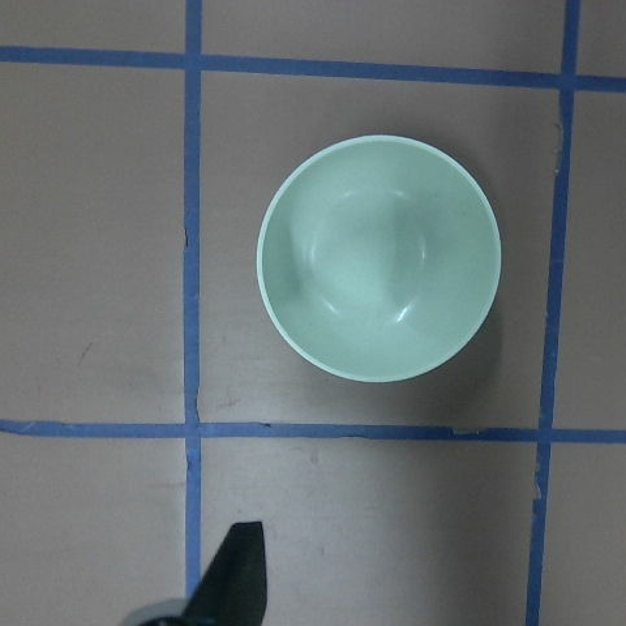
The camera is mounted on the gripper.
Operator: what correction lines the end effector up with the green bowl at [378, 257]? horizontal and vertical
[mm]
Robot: 27 millimeters to the left, then 68 millimeters up
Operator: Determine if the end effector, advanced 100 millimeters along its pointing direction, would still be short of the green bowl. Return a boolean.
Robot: True
